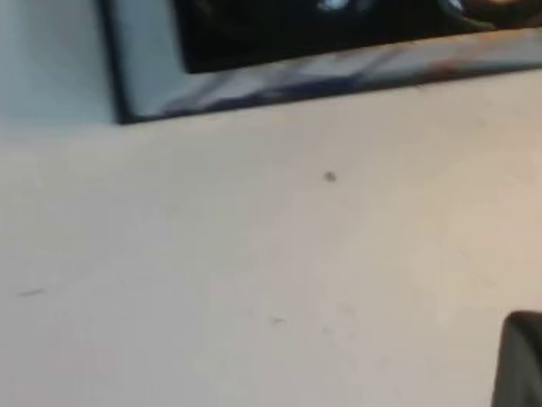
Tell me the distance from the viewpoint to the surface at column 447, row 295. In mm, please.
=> around 295 millimetres
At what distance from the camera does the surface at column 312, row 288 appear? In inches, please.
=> around 10.9 inches
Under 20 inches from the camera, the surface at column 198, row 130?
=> yes
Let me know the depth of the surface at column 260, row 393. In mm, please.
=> around 265 millimetres
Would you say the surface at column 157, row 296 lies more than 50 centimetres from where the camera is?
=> no
